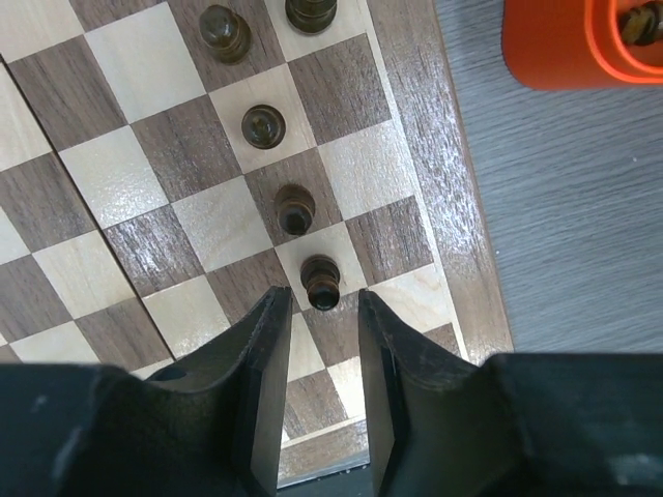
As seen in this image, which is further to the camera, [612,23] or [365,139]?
[365,139]

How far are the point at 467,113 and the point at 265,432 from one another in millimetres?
151

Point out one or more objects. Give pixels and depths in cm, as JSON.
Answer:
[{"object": "board", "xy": [156, 198], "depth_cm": 15.1}, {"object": "dark pawn", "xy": [319, 281], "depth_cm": 14.7}]

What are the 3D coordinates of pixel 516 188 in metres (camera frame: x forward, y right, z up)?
(0.189, 0.086, 0.029)

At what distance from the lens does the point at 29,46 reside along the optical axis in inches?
5.20

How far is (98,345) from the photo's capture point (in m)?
0.168

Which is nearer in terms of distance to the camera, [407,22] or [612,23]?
[612,23]

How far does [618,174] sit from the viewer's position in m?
0.191

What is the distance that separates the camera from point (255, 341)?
3.74 inches

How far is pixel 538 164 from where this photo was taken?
186mm

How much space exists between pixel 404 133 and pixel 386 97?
0.047 feet

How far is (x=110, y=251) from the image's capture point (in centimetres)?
15.6

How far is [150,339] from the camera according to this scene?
0.169m

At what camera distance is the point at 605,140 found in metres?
0.186

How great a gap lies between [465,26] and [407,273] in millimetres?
105

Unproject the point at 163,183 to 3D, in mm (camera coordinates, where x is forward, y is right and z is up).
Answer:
(150, -63, 25)

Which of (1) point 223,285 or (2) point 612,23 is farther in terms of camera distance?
(1) point 223,285

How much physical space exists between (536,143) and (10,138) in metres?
0.209
